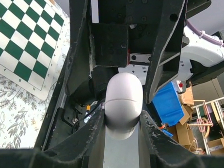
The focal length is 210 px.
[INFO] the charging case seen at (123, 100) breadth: 2.3 centimeters.
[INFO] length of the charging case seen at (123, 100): 4.4 centimeters.
